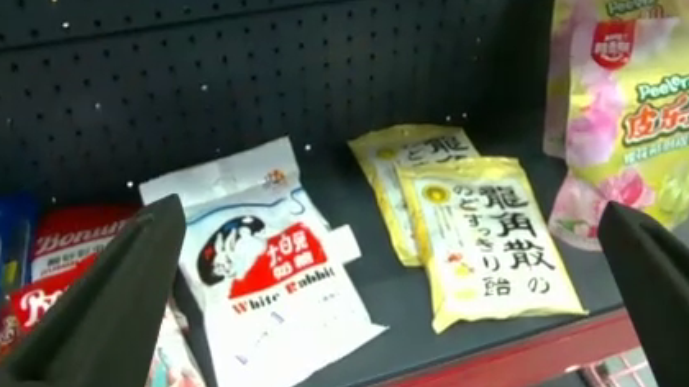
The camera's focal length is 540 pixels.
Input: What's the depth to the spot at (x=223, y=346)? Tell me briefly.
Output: 40.3 cm, roughly.
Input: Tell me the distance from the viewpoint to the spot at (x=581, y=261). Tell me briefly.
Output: Approximately 49.6 cm.
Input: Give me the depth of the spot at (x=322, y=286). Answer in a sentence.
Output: Its depth is about 43.2 cm.
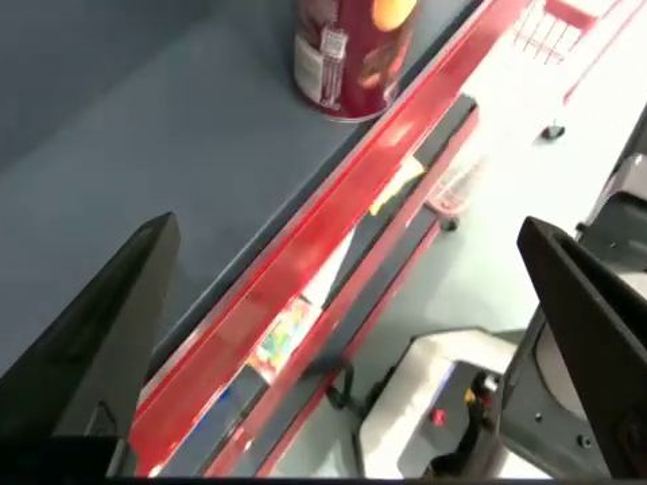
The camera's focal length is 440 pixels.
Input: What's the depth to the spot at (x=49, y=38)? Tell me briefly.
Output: 29.8 cm, roughly.
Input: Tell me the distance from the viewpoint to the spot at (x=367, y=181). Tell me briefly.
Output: Approximately 27.8 cm.
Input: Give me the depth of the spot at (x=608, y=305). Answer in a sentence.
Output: Its depth is about 9.9 cm.
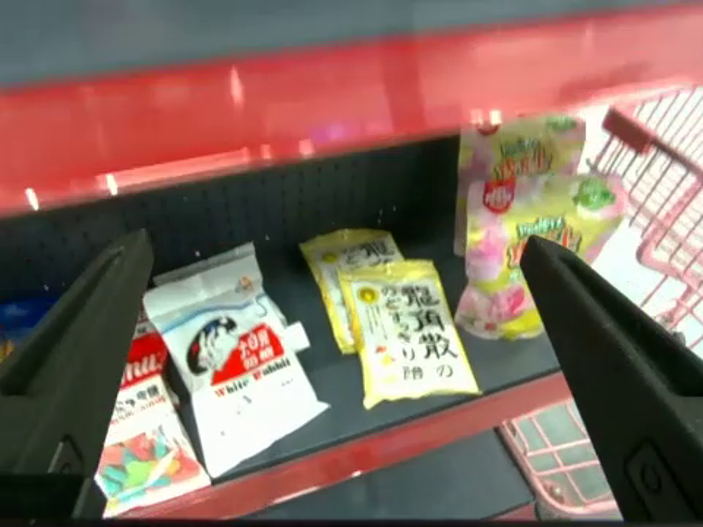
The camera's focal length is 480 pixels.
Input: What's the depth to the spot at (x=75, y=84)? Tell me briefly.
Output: 16.1 cm, roughly.
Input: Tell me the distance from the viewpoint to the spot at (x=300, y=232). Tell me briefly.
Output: Approximately 66.9 cm.
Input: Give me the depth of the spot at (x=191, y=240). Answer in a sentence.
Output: Its depth is about 60.4 cm.
